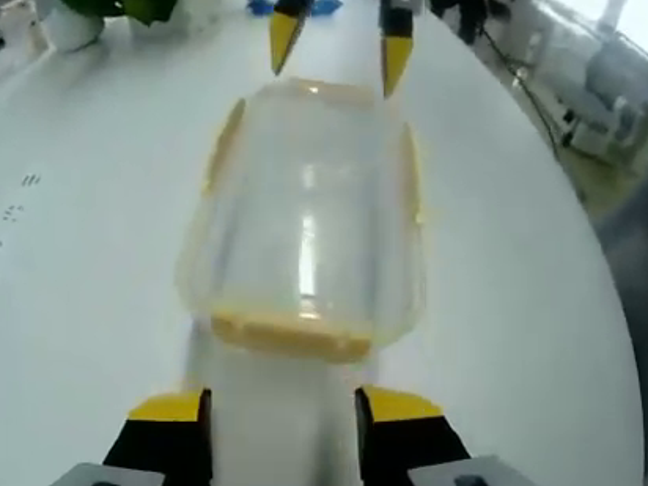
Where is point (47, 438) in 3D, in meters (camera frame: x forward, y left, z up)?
(0.122, 0.160, -0.122)

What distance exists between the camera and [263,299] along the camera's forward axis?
0.183 meters

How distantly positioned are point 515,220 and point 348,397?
8.62 inches

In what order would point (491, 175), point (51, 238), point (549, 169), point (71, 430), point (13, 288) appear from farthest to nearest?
point (549, 169), point (491, 175), point (51, 238), point (13, 288), point (71, 430)

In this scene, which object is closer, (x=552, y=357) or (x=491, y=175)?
(x=552, y=357)

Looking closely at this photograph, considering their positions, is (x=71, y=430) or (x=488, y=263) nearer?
(x=71, y=430)

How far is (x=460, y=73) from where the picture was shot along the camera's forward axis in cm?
44.8

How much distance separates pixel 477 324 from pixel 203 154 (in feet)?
0.840

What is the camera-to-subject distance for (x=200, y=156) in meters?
0.267

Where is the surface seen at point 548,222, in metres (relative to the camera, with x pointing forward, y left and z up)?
(0.282, -0.228, 0.018)

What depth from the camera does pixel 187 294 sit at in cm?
19.4

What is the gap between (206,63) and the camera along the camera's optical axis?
37.1 cm

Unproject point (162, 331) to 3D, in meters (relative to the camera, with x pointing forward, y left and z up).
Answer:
(0.180, 0.096, -0.054)

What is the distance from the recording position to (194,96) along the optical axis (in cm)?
32.2

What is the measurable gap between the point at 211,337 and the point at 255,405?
4.8cm

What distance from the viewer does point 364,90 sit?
362mm

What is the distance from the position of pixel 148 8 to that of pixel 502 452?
627mm

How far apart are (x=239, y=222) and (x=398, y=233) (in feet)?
0.369

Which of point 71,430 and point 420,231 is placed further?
point 420,231

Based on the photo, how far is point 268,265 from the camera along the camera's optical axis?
0.197 meters

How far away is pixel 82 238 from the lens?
0.204m

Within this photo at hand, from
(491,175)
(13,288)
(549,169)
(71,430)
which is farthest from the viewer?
(549,169)

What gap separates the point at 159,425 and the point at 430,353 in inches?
6.51
